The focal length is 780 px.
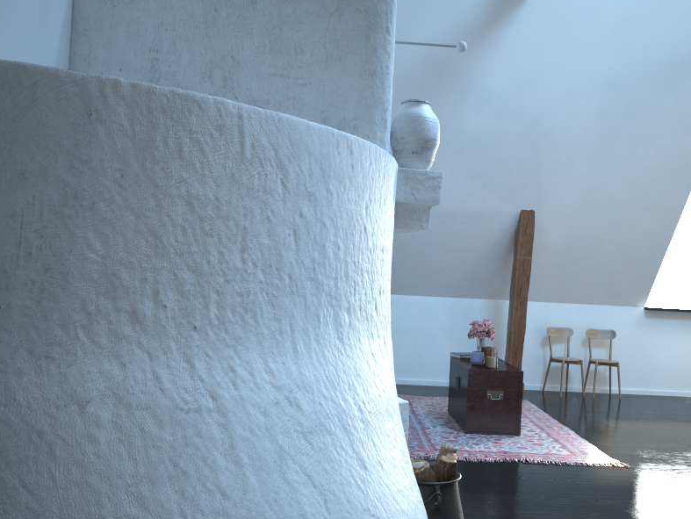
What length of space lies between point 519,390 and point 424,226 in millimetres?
3124

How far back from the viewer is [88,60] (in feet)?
9.54

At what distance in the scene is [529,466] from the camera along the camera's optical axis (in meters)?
4.91

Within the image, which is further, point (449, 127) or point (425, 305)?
point (425, 305)

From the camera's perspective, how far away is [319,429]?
1.96 metres

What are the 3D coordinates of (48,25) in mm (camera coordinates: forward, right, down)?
(2686, -1002, -793)

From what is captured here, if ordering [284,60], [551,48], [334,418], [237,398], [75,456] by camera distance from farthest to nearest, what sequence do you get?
[551,48], [284,60], [334,418], [237,398], [75,456]

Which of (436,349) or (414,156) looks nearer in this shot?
(414,156)

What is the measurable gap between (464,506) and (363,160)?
236 cm

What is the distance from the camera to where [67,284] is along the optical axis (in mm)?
1690

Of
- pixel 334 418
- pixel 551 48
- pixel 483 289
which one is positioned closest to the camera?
pixel 334 418

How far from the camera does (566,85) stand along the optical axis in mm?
6672

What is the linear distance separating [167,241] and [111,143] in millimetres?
249

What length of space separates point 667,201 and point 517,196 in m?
1.47

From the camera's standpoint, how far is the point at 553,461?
505cm

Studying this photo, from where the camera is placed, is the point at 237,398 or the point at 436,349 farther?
the point at 436,349

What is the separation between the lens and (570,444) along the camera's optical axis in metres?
5.59

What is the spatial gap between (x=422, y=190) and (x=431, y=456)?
2.57 meters

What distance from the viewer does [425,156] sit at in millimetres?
3038

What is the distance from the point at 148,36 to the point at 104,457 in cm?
180

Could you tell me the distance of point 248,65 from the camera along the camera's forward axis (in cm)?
292

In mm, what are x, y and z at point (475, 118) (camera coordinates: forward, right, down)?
(6903, 1161, -1262)

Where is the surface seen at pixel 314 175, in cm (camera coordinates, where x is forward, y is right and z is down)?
(212, -8, -23)
